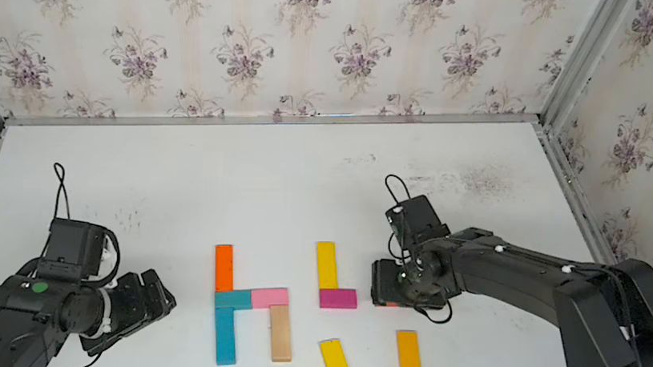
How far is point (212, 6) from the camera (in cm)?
107.6
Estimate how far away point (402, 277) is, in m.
0.84
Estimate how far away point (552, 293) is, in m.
0.51
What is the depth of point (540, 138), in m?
1.24
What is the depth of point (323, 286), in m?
0.98
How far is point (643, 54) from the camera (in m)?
1.01
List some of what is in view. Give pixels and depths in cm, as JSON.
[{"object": "orange wooden block", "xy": [224, 253], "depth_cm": 101.3}, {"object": "yellow short wooden block", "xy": [328, 256], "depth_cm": 101.1}, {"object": "magenta wooden block", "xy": [328, 298], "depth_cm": 96.6}, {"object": "natural beige wooden block", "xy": [280, 317], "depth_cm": 93.9}]
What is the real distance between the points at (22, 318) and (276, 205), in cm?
60.9
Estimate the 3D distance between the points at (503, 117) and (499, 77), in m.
0.11
